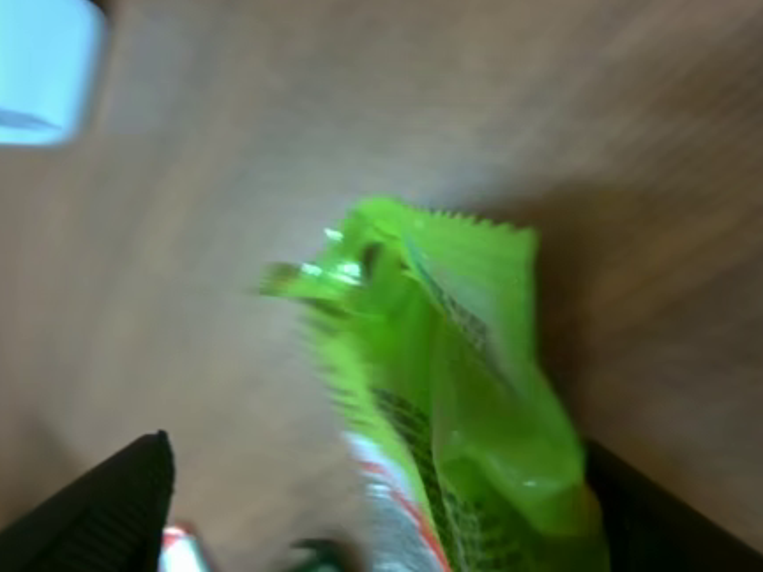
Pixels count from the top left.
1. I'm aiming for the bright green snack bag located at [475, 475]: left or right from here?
right
